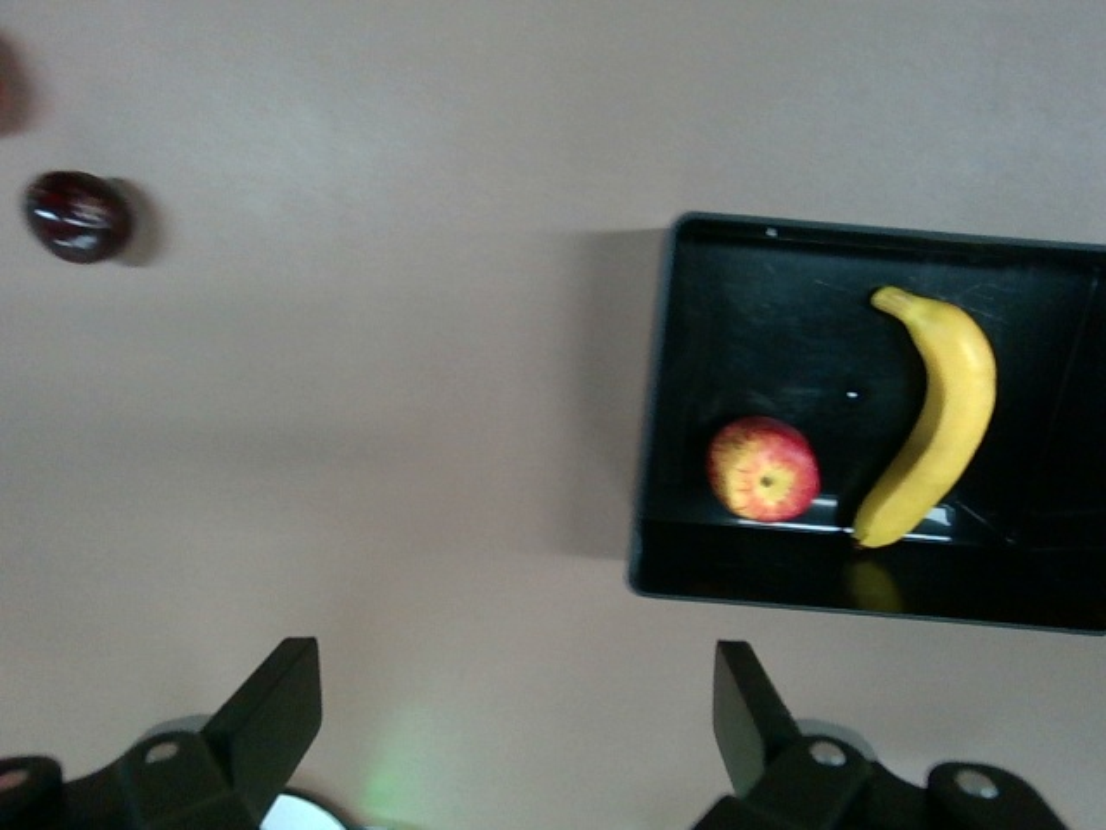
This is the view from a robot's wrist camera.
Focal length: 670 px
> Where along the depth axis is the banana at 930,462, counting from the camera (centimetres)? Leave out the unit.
46.2
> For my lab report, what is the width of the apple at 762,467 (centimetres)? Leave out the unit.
7.0
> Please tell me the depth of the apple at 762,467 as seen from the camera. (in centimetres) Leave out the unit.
44.1
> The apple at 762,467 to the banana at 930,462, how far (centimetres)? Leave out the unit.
12.5
